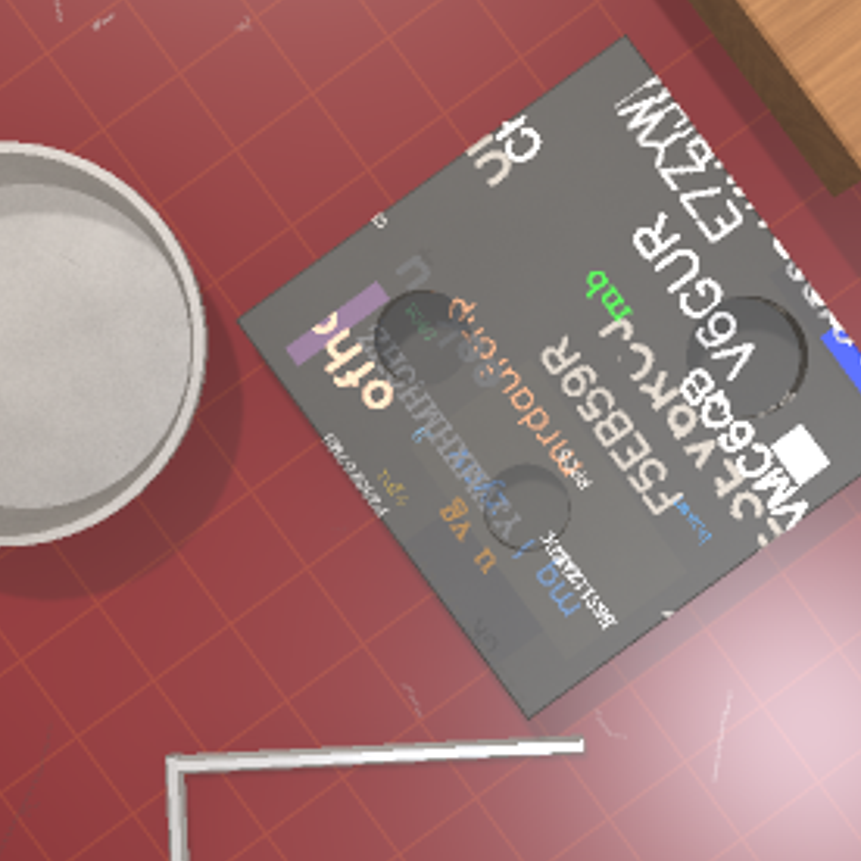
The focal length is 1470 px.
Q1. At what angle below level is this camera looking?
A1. Roughly 85 deg

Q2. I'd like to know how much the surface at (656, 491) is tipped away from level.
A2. Roughly 0 deg

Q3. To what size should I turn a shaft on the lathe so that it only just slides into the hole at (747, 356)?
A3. Roughly 2 cm

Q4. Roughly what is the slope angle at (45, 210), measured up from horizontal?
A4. Roughly 0 deg

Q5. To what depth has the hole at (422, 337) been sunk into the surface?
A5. Roughly 1 cm

